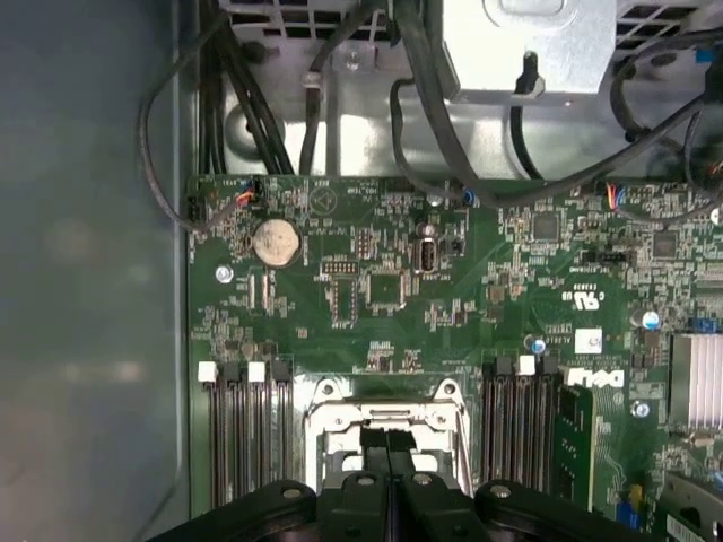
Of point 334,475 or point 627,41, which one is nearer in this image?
point 334,475

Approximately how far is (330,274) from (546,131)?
5.02 inches

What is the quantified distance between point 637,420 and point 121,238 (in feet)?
0.780

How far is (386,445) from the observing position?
142 mm

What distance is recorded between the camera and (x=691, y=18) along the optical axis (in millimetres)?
183

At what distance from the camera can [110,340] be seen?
0.453 ft

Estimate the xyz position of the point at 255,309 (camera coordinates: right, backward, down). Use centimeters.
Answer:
(-4.7, -20.3, 1.5)

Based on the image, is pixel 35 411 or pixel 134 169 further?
pixel 134 169

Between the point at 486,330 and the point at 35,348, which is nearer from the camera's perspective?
the point at 35,348

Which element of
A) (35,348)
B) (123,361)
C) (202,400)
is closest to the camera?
(35,348)

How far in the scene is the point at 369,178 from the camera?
0.203 metres

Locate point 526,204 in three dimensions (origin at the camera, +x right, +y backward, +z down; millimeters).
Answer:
(77, -206, -34)

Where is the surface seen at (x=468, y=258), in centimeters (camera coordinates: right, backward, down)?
(5.0, -20.7, -0.9)

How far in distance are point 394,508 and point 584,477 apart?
11.4 cm

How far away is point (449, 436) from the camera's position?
204mm

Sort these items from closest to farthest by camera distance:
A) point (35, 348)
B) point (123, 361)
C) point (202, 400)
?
1. point (35, 348)
2. point (123, 361)
3. point (202, 400)

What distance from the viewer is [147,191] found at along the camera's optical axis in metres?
0.164

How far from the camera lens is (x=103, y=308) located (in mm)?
134

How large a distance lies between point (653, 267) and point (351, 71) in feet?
0.562

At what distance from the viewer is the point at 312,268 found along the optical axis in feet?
0.668

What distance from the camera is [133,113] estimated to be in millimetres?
153

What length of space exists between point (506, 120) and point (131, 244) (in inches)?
6.96

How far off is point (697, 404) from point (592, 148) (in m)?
0.130
